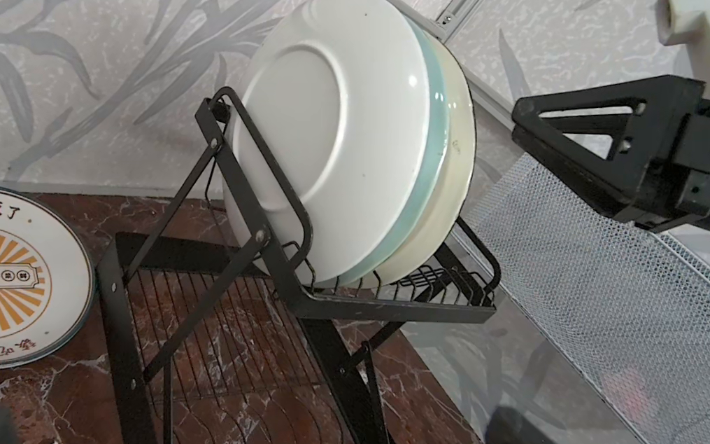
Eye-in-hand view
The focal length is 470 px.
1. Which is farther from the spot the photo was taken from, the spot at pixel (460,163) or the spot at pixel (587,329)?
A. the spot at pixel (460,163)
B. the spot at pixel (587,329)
B
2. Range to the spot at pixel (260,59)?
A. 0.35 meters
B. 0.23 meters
A
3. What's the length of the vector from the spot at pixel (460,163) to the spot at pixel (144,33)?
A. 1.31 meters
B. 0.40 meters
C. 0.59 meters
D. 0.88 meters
B
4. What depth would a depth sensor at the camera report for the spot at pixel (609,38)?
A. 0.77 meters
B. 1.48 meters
A
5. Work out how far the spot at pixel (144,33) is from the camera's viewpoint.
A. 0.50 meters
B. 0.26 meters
A
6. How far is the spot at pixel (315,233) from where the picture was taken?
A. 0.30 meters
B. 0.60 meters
A
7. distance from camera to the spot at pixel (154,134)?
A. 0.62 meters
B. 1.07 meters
A
